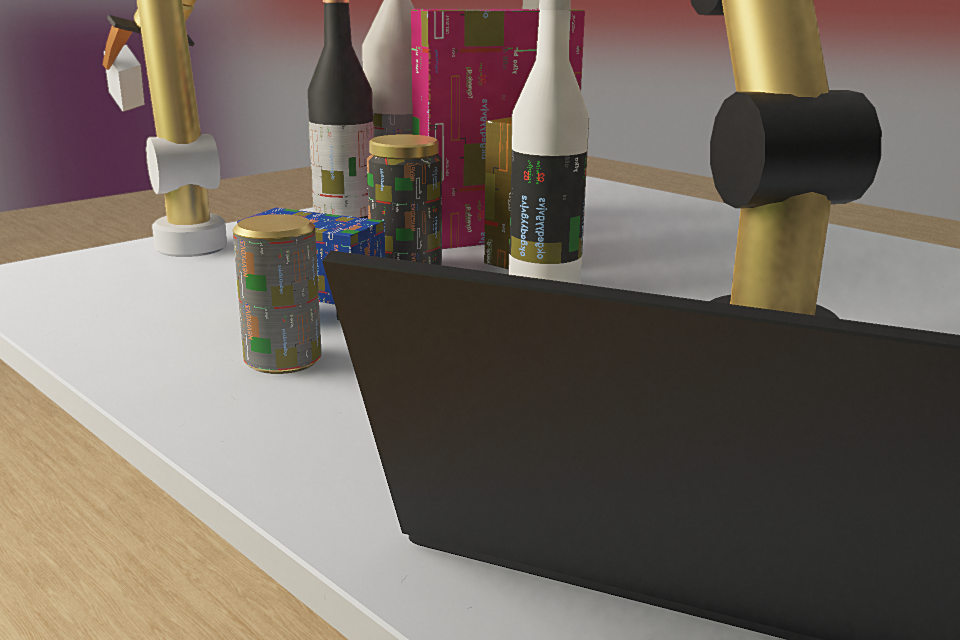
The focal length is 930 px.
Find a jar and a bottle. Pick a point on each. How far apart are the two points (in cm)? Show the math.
Jar: at (407, 195), depth ≈ 98.3 cm
Bottle: at (339, 120), depth ≈ 107.0 cm
Offset across the image ≈ 13.0 cm
Depth offset = 107.0 - 98.3 = 8.7 cm
Straight-line distance = sqrt(offset across the image^2 + depth offset^2) = sqrt(13.0^2 + 8.7^2) = 15.6 cm
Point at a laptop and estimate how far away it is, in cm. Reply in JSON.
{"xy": [667, 446], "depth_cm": 40.8}
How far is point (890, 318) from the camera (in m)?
0.92
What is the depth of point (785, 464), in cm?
38.9
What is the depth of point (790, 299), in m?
0.78
